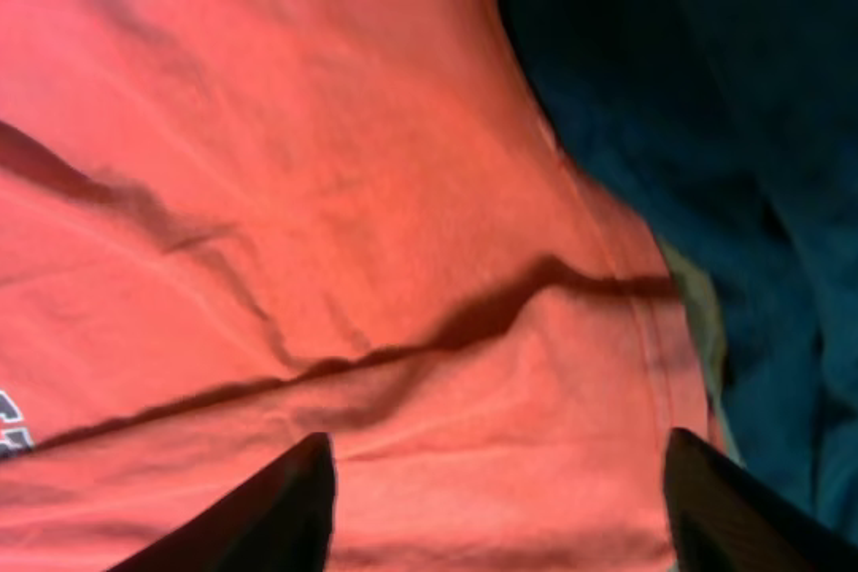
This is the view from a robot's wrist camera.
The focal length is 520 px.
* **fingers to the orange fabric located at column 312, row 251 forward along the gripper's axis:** 12.1 cm
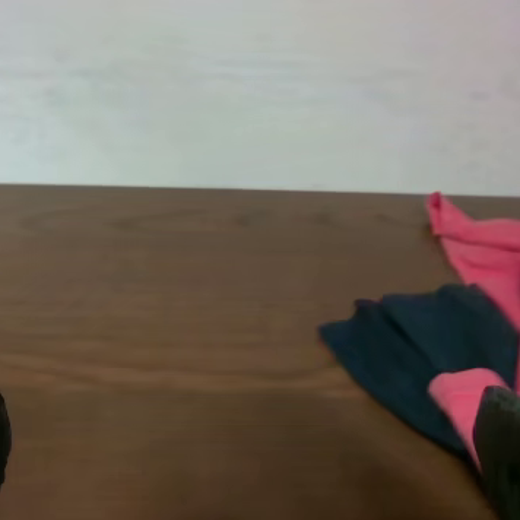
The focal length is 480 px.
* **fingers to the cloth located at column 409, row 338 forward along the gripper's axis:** 22.4 cm
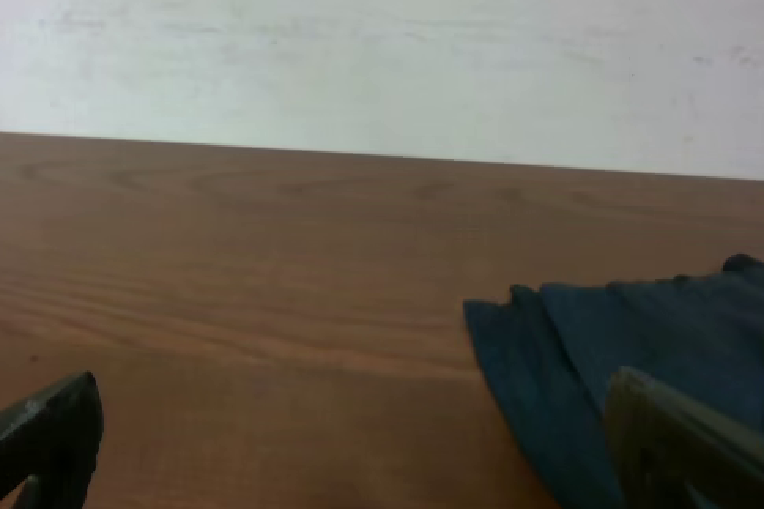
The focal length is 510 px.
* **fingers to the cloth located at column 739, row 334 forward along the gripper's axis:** 20.1 cm
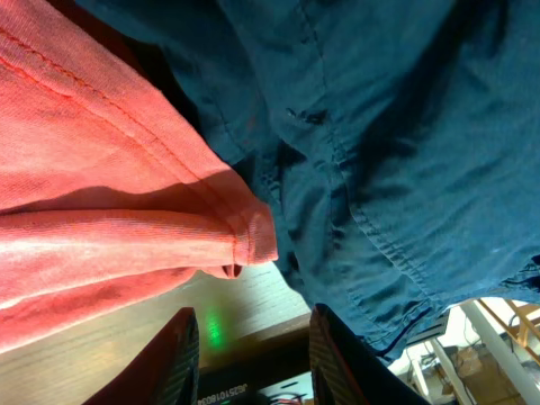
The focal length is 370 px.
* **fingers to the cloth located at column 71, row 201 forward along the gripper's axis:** 5.9 cm
